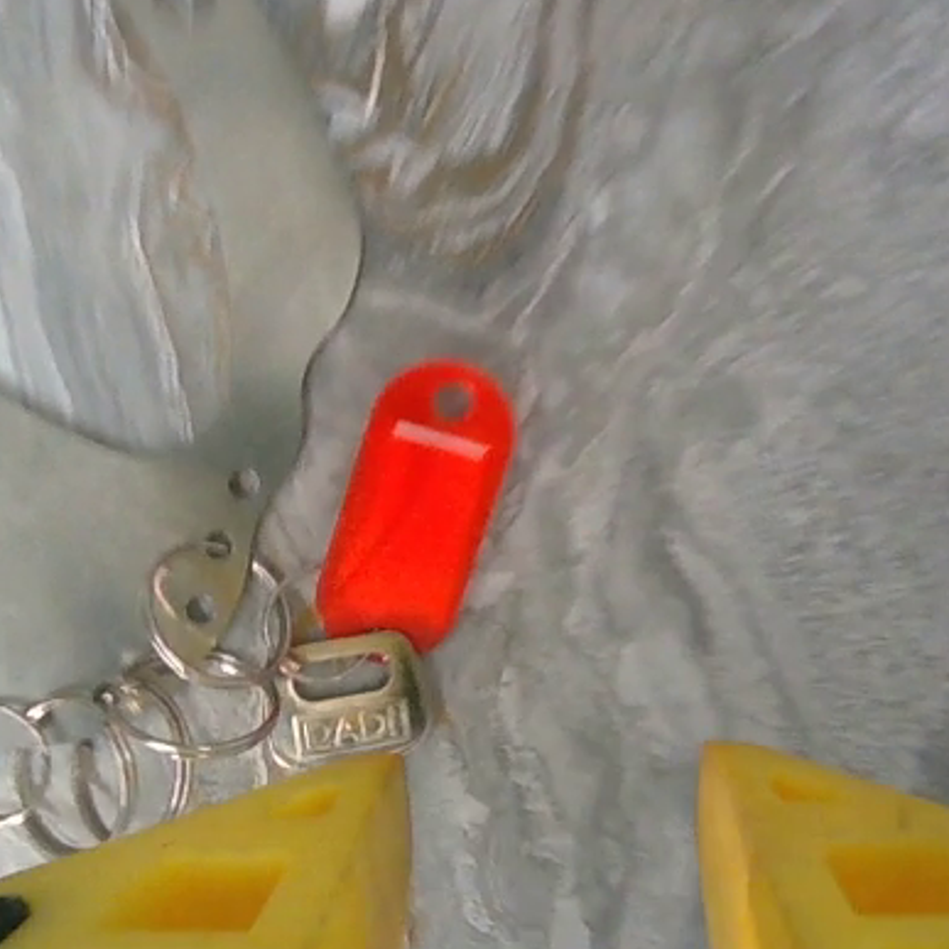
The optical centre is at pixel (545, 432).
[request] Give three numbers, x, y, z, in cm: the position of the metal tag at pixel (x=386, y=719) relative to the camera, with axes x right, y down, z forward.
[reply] (-2.5, 4.5, 15.1)
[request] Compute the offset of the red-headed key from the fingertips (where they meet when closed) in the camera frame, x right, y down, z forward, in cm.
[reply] (-1.8, -3.3, 5.4)
